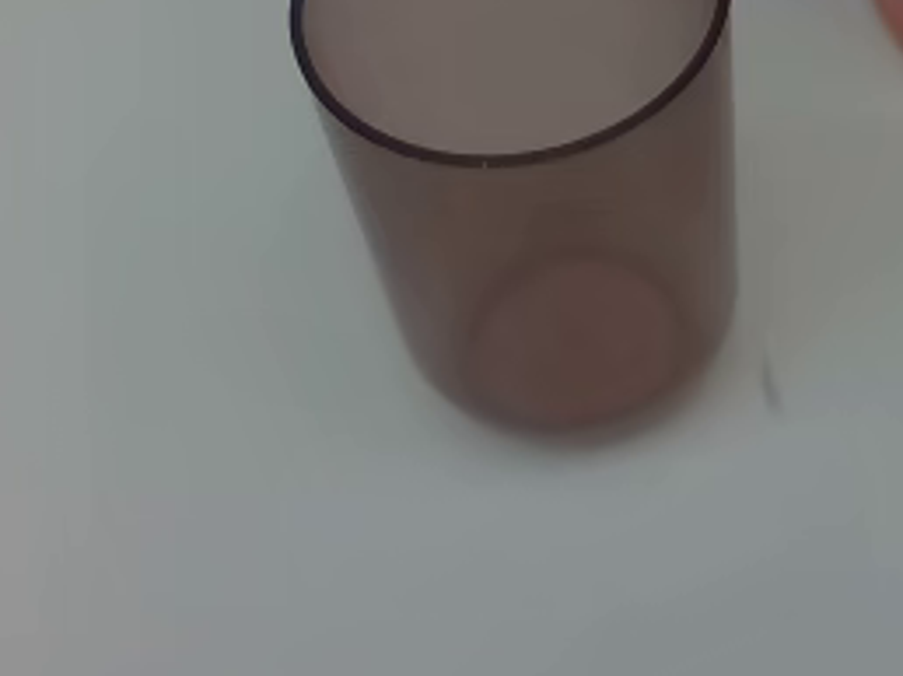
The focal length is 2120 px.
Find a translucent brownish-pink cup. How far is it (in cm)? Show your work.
Location: (512, 1)
Edge pixels: (329, 136), (731, 129)
Apparent size = √((731 − 329)² + (136 − 129)²) = 402 px
Actual size ≈ 6.7 cm
Distance = focal length × actual size ÷ apparent size = 2120 × 6.7 ÷ 402 = 35.3 cm
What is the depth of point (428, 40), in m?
0.377
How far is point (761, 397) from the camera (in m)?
0.415
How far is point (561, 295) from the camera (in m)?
0.359
